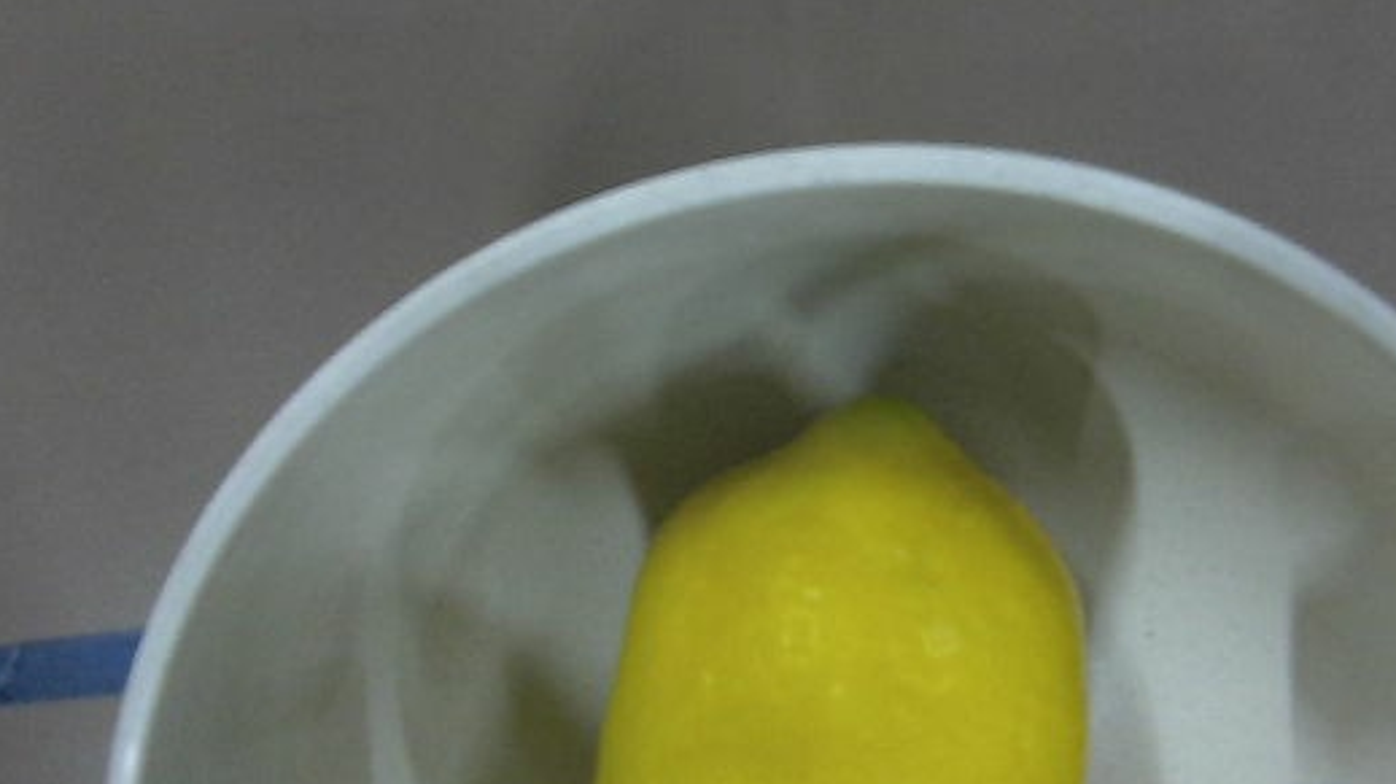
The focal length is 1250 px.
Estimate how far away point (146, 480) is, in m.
0.188
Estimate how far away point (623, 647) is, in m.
0.147
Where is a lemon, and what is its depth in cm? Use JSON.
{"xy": [847, 742], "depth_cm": 13.1}
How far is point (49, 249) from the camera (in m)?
0.181
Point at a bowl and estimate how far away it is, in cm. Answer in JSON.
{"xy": [284, 540], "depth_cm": 12.6}
